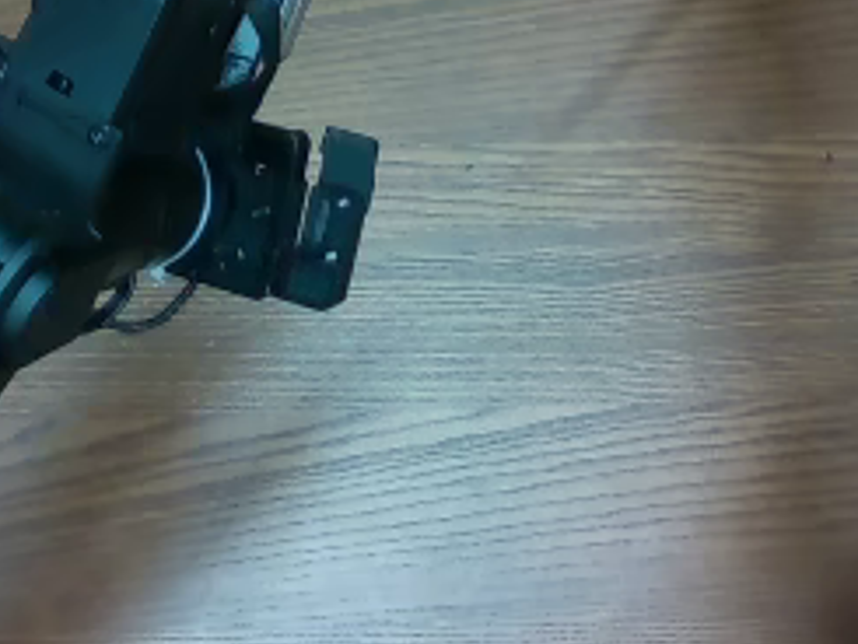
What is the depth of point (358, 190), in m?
0.59
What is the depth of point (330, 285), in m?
0.60
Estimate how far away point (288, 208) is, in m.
0.58
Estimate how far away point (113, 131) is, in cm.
46.7
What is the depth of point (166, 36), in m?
0.48
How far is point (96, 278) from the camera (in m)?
0.47
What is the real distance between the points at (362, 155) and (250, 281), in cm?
6.3
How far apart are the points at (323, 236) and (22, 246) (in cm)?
19.3
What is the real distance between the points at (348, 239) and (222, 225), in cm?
4.7
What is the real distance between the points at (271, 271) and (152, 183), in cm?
7.5
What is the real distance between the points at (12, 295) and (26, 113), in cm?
6.9
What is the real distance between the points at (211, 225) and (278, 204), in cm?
2.5
